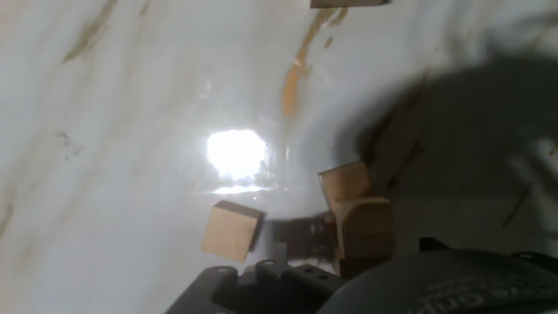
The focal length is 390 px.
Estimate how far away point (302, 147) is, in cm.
27.7
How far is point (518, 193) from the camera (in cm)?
27.7
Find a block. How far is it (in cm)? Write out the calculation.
Location: (233, 221)
Endpoints: (223, 257), (239, 205)
Apparent span = sqrt((239 - 223)^2 + (257 - 205)^2) = 54 px
Real span: about 3.5 cm
Depth = focal length * real span / apparent span = 390 * 3.5 / 54 = 25.3 cm
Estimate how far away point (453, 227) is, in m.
0.278
